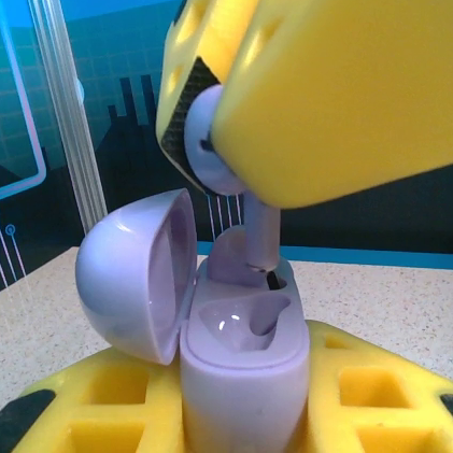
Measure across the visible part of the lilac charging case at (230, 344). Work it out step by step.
Real span ~ 4.3 cm
Edge pixels: (121, 208), (297, 428)
Span in the image = sqrt((297 - 121)**2 + (428 - 208)**2) = 282 px
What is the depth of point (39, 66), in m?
0.73
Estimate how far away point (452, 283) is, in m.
0.53
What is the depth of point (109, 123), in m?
0.77
